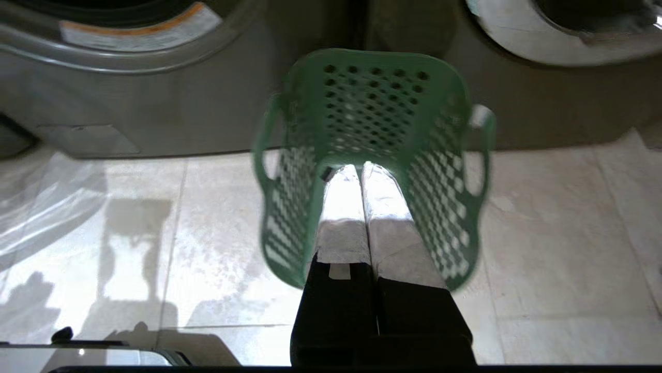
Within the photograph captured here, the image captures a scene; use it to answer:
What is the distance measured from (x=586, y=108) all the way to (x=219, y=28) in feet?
2.311

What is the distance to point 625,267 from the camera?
2.309 feet

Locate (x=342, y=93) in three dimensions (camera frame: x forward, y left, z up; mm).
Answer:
(619, -17, 173)

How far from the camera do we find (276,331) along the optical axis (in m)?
0.643

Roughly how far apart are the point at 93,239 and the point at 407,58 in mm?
733

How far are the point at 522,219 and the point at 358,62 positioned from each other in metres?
0.508

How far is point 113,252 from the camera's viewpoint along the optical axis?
707 mm

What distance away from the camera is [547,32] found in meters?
0.480

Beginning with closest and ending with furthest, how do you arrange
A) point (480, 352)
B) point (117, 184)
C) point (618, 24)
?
point (618, 24), point (480, 352), point (117, 184)

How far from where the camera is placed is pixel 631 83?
60.7 cm

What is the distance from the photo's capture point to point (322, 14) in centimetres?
50.1

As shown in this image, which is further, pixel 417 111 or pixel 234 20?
pixel 417 111

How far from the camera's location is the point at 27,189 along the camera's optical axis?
2.506 feet

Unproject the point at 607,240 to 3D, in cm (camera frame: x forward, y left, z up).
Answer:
(72.9, -60.1, -11.5)

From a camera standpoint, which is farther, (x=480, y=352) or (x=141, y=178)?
(x=141, y=178)

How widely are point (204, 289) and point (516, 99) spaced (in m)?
0.714

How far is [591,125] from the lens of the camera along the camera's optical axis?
28.51 inches

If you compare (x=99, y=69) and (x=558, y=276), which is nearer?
(x=99, y=69)

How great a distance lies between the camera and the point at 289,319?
25.65 inches

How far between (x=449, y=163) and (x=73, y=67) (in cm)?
61.7

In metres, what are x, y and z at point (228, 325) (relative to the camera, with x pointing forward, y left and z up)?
(0.648, 0.203, -0.267)

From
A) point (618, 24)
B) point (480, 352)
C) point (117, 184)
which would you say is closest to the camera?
point (618, 24)

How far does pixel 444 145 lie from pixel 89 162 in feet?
2.621
